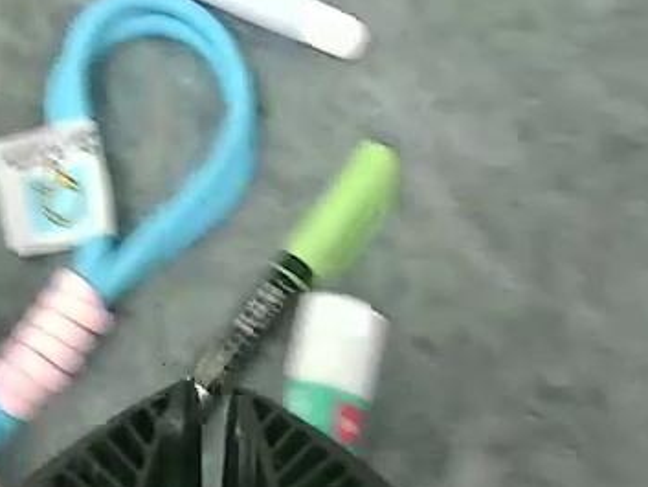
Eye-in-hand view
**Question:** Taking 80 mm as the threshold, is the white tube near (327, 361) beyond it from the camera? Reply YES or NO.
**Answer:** YES

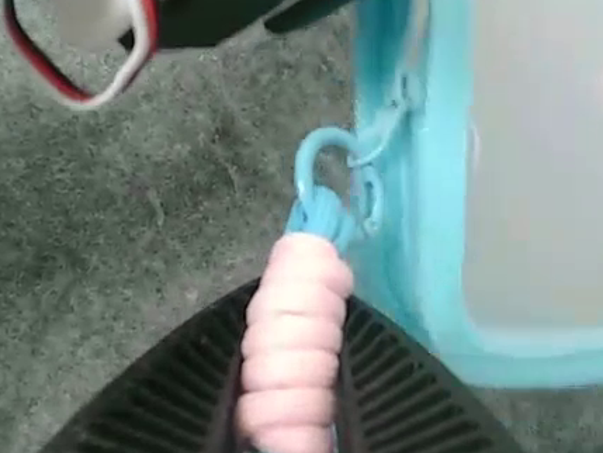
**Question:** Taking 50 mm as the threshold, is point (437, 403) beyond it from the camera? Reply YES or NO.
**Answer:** YES

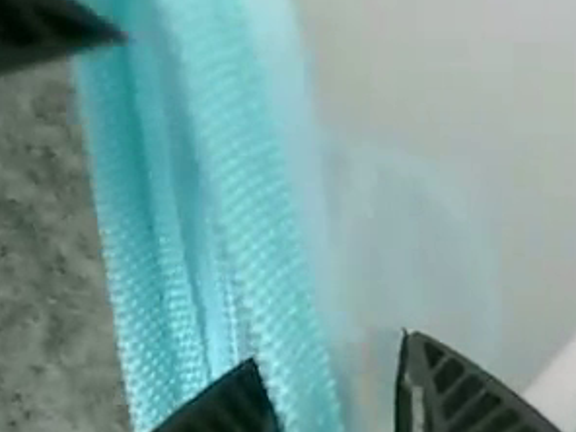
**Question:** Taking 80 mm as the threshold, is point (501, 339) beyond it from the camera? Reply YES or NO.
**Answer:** YES

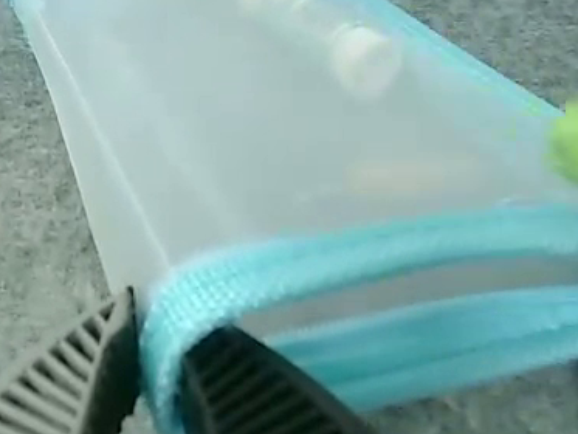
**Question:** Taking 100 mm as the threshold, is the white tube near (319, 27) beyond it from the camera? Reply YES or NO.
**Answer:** YES

